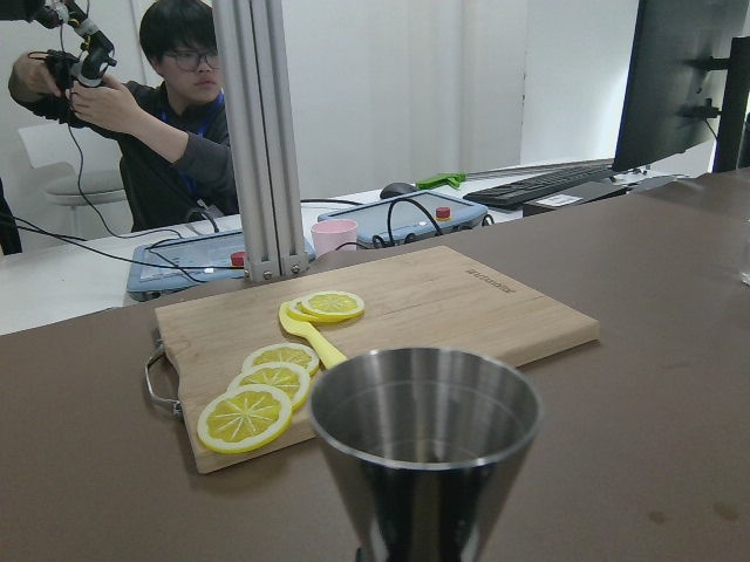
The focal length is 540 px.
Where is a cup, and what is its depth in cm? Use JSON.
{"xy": [425, 430], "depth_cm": 13.9}
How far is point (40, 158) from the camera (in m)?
1.974
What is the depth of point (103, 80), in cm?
106.1
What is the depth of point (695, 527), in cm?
27.9
